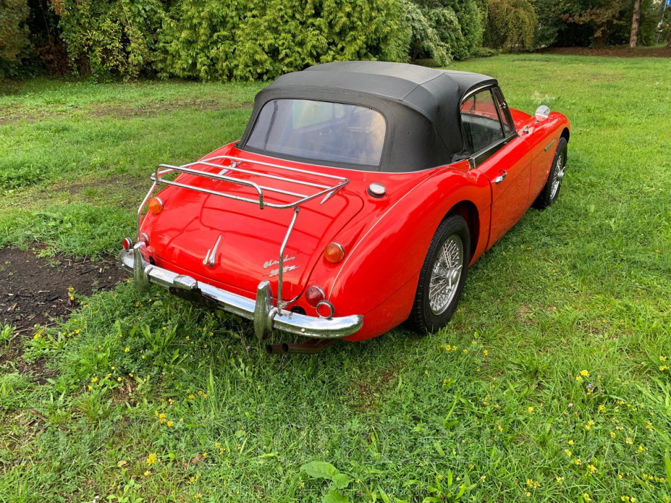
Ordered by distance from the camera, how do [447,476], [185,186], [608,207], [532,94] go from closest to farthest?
[447,476] < [185,186] < [608,207] < [532,94]

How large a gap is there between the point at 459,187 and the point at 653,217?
2670 mm

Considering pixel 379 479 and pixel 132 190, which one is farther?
pixel 132 190

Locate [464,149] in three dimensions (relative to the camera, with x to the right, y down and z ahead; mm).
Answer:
(877, -698, 3162)

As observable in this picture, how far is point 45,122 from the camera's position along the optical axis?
740 cm

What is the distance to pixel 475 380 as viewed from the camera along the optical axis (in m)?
2.55

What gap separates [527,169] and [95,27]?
10900 millimetres

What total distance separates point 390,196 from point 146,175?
12.6ft

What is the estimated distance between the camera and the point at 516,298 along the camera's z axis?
10.8ft

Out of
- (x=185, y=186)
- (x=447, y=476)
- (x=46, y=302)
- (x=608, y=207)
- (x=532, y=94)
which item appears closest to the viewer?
(x=447, y=476)

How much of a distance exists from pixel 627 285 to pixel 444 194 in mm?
1766

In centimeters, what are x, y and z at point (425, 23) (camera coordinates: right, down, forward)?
(296, -747, 1523)

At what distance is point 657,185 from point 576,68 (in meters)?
12.4

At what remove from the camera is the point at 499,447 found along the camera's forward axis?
2178mm

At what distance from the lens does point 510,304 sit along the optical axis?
3.21 meters

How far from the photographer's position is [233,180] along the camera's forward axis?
7.18ft

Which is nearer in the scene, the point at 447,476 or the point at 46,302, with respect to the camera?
the point at 447,476

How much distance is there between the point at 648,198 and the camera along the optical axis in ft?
15.3

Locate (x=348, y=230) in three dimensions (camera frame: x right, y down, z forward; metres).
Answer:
(0.06, -0.10, 2.34)

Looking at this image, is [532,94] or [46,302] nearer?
[46,302]

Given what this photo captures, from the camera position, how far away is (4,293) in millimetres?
3264

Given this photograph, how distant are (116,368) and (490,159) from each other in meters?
2.80

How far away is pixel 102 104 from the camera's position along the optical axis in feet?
29.8
